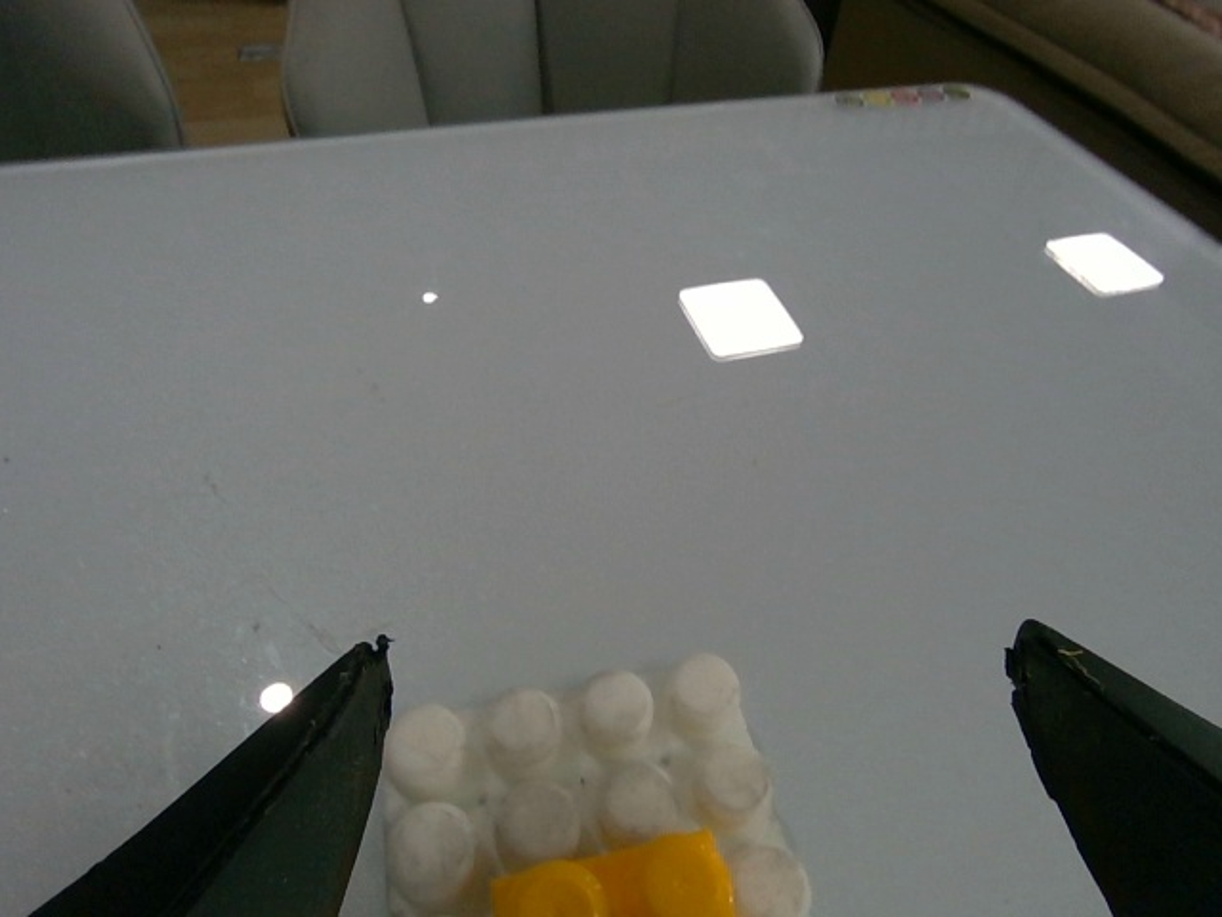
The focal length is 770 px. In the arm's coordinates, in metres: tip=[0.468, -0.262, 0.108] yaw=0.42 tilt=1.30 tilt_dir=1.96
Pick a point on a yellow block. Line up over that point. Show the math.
Yellow block: pixel (611, 883)
Spot straight below the gripper: (580, 892)
Offset right in the image: about 0.008 m
Offset up in the image: about 0.004 m
Image right, in the arm's axes = (cos(yaw), sin(yaw)) = (cos(0.42), sin(0.42)) = (0.913, 0.408)
Image up, in the arm's axes = (-sin(yaw), cos(yaw)) = (-0.408, 0.913)
Move = offset right * image right + offset up * image up = 0.008 * (0.913, 0.408) + 0.004 * (-0.408, 0.913) = (0.006, 0.007) m
Target = tip + move = (0.468, -0.262) + (0.006, 0.007) = (0.474, -0.255) m
Length of the move = sqrt(0.006^2 + 0.007^2) = 0.009 m
Lined up already (within 0.02 m)? 0.009 < 0.02, so yes
